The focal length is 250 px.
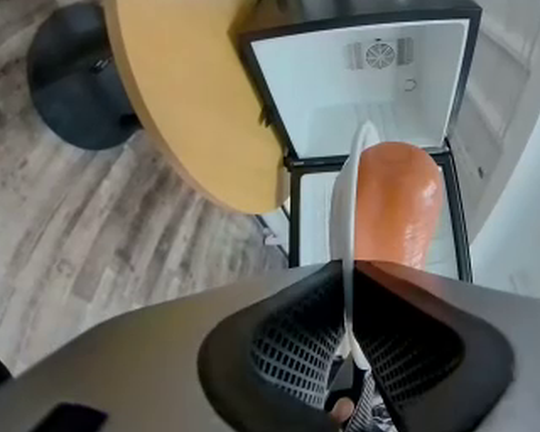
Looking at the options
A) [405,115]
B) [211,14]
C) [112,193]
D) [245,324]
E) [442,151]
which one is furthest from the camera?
[112,193]

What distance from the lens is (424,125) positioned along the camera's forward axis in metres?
0.616

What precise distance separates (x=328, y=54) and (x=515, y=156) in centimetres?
188.4

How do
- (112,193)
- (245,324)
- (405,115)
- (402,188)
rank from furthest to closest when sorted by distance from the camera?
(112,193) > (405,115) > (402,188) > (245,324)

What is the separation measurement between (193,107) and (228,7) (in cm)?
24.7

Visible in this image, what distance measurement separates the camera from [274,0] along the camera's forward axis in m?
0.452

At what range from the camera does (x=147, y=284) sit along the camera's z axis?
1248 millimetres

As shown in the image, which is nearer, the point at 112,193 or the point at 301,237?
the point at 301,237

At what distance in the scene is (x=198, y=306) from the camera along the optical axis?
0.301 ft

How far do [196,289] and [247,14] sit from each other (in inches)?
57.95

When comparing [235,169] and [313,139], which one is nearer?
[235,169]

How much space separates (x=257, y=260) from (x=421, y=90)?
2008 mm

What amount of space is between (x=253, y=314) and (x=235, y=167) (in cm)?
45.3

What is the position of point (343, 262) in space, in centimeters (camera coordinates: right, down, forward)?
(3.1, 2.1, 11.1)

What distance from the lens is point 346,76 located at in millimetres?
660

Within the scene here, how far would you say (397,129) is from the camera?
0.648m

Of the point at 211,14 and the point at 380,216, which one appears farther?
the point at 211,14

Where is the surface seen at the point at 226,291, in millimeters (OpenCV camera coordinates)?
(-16, 28, 101)

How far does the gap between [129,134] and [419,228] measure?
48.66 inches

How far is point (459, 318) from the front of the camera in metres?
0.062

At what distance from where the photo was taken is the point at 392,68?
1.942 feet

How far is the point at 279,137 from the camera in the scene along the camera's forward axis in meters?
0.714

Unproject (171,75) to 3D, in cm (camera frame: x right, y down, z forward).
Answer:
(-14.9, -18.6, 32.7)
